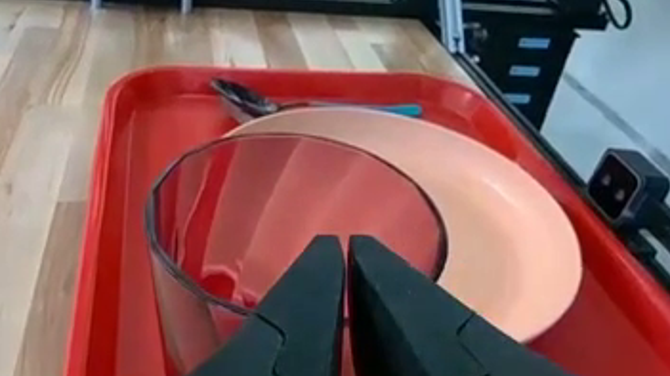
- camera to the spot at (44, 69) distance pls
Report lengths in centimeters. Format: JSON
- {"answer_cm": 56.8}
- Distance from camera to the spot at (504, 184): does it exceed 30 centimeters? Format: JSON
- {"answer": true}
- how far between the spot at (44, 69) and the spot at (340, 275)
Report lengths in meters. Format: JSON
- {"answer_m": 0.569}
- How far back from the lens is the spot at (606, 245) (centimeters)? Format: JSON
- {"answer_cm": 45.0}
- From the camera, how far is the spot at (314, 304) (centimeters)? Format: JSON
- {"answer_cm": 7.8}
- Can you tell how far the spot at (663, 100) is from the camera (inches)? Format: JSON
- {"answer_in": 121.5}
